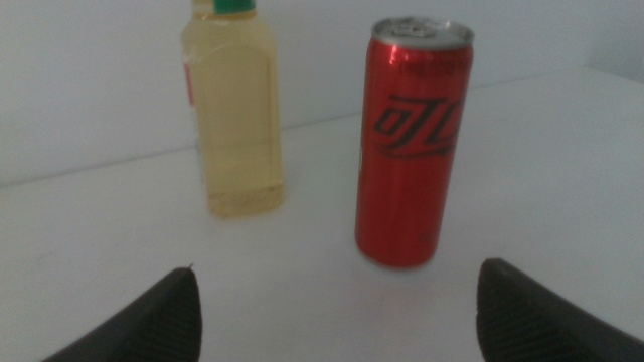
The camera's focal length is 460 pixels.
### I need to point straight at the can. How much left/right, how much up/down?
right 4.6 centimetres and up 0.4 centimetres

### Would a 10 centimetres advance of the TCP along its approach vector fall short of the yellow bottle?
yep

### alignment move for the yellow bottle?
left 6.2 centimetres and up 0.7 centimetres

